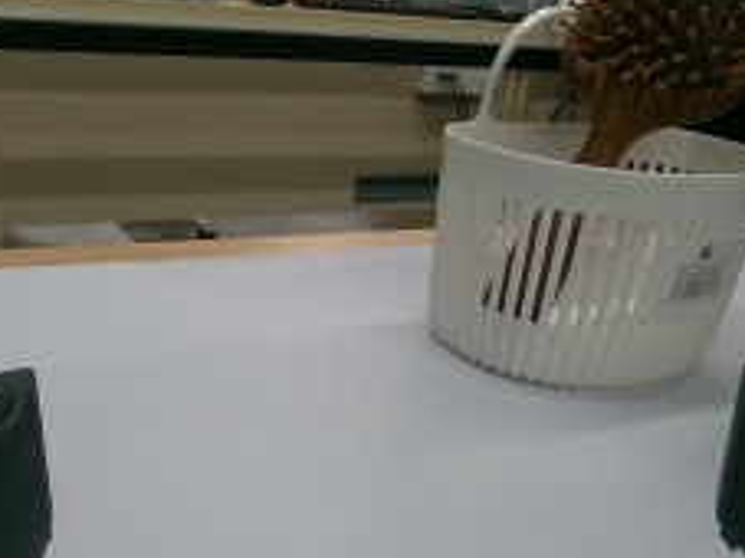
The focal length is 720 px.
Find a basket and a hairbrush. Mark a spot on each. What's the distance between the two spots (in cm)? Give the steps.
Basket: at (595, 270), depth ≈ 29.5 cm
Hairbrush: at (661, 41), depth ≈ 29.8 cm
Offset across the image ≈ 10.2 cm
Depth offset = 29.8 − 29.5 = 0.3 cm
Total distance = √(offset across the image² + depth offset²) = √(10.2² + 0.3²) = 10.2 cm
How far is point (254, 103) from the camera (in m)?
1.439
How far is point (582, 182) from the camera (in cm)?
28.0
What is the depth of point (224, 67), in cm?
137.9
